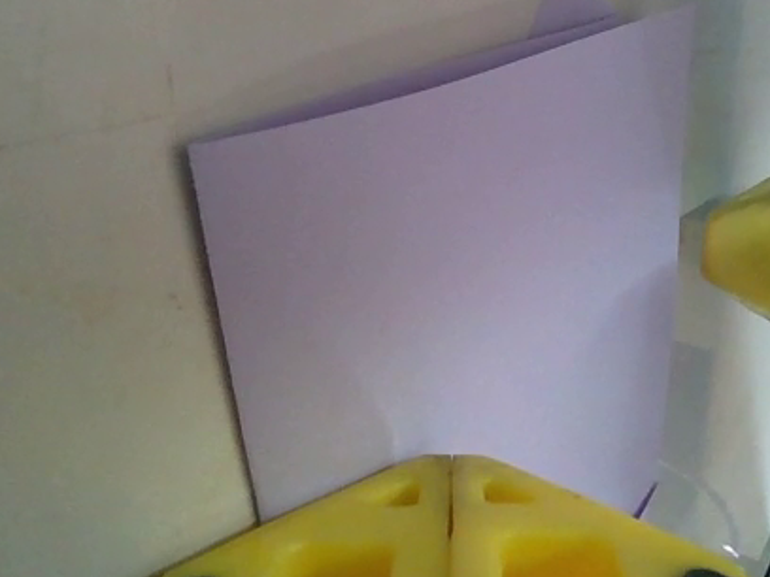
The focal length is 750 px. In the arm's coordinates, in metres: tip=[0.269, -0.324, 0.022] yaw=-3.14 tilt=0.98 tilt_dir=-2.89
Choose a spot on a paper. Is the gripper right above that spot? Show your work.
Paper: at (444, 259)
Going straight down, the gripper lands at: (405, 477)
Gap right in the picture ≈ 0.008 m
Gap up in the picture ≈ 0.028 m
Picture right, in the arm's axes = (cos(yaw), sin(yaw)) = (cos(-3.14), sin(-3.14)) = (-1.000, -0.002)
Picture up, in the arm's axes = (-sin(yaw), cos(yaw)) = (0.002, -1.000)
Move = gap right × picture right + gap up × picture up = 0.008 × (-1.000, -0.002) + 0.028 × (0.002, -1.000) = (-0.008, -0.028) m
Target = tip + move = (0.269, -0.324) + (-0.008, -0.028) = (0.261, -0.352) m
Length of the move = √((-0.008)² + (-0.028)²) = 0.029 m
Lined up (within 0.02 m)? 0.029 ≥ 0.02, so no
